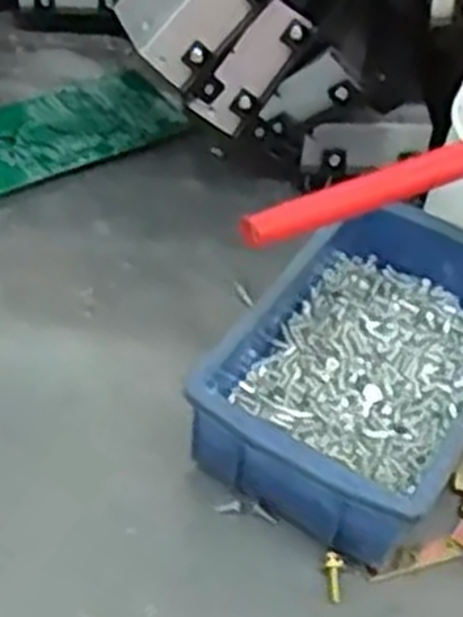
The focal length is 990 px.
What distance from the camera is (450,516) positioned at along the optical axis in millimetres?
395

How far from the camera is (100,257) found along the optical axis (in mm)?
471

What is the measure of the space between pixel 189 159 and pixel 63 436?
181 mm

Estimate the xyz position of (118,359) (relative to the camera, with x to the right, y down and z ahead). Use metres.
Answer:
(-0.050, 0.023, 0.439)

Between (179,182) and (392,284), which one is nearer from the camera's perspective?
(392,284)

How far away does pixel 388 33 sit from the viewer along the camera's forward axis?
0.516 m

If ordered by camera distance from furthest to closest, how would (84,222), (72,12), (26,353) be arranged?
(72,12) → (84,222) → (26,353)

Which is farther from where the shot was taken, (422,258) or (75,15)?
(75,15)

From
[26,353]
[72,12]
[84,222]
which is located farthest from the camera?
[72,12]

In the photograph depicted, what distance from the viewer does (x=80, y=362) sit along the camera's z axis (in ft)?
1.423

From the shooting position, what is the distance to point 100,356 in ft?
1.435

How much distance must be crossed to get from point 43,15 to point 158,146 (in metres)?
0.122

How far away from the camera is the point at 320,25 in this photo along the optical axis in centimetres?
44.7

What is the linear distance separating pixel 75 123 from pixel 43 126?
1.7 centimetres

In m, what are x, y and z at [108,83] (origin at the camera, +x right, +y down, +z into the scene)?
(-0.069, -0.126, 0.551)

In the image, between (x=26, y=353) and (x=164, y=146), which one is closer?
(x=26, y=353)

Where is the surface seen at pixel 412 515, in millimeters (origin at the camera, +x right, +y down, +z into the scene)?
(59, 69, 336)

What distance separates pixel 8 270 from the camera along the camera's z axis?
0.456 m

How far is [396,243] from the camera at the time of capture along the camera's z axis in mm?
428

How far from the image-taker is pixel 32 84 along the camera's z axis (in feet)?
1.819

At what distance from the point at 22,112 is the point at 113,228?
0.094 m

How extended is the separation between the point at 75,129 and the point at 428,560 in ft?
0.916

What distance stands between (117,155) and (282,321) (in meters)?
0.150
